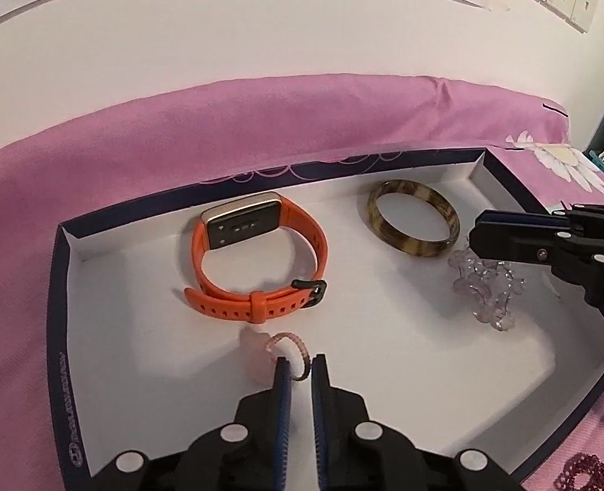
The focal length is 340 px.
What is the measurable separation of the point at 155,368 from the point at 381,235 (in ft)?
0.463

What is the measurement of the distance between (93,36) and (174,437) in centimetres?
23.6

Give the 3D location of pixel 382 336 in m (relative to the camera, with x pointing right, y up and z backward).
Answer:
(0.039, -0.043, -0.155)

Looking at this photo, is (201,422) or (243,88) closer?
(201,422)

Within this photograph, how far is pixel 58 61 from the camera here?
15.7 centimetres

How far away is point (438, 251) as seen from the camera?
0.621 ft

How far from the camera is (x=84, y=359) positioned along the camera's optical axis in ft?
0.411

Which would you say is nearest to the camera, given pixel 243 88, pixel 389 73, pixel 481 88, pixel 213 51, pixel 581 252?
pixel 581 252

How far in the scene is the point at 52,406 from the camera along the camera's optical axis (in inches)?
3.42

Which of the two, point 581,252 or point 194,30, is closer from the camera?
point 581,252

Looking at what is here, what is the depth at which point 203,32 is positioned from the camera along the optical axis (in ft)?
0.644

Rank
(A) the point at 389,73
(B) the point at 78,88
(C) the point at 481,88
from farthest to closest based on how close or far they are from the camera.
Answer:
1. (C) the point at 481,88
2. (A) the point at 389,73
3. (B) the point at 78,88

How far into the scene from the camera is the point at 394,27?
0.818 feet

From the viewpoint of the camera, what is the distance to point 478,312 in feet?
0.554

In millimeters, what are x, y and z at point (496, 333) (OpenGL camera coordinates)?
(110, -47, -163)

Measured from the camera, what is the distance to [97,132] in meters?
0.193

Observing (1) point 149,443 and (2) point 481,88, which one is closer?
(1) point 149,443

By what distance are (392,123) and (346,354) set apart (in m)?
0.232

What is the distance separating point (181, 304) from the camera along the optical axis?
0.504ft

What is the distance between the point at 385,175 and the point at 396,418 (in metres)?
0.150

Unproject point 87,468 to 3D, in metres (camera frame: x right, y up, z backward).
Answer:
(-0.078, -0.078, -0.084)

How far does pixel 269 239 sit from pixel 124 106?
14.4cm

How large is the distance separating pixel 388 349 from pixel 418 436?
44 mm
